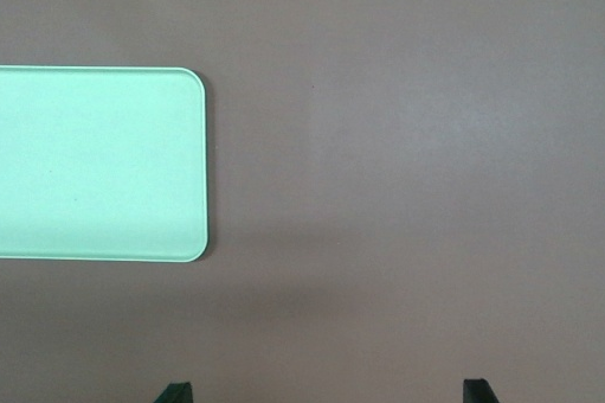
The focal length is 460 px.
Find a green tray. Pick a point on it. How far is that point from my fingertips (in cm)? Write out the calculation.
Where the fingertips would meet: at (329, 387), depth ≈ 16.4 cm
Green tray: at (91, 153), depth ≈ 63.1 cm
Forward = object depth − fingertip depth = 63.1 − 16.4 = 46.7 cm
Right of the fingertips ≈ -36.1 cm
Down from the fingertips ≈ -15.2 cm
Distance = √(forward² + right² + down²) = √(46.7² + (-36.1)² + (-15.2)²) = 61.0 cm
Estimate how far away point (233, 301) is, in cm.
65.6
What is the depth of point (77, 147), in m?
0.63
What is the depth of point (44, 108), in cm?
62.5
